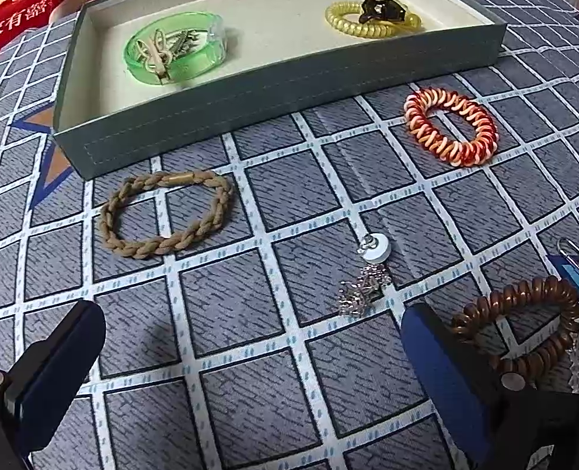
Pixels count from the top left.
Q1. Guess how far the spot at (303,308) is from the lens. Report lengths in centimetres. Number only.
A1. 13.1

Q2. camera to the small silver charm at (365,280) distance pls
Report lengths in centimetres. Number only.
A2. 13.4

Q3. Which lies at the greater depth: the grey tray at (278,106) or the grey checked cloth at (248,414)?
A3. grey tray

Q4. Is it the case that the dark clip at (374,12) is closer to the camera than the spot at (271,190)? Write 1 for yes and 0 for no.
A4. 0

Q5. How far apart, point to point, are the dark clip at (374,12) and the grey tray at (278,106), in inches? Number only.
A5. 4.5

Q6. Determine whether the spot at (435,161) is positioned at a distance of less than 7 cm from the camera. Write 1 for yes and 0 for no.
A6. 0

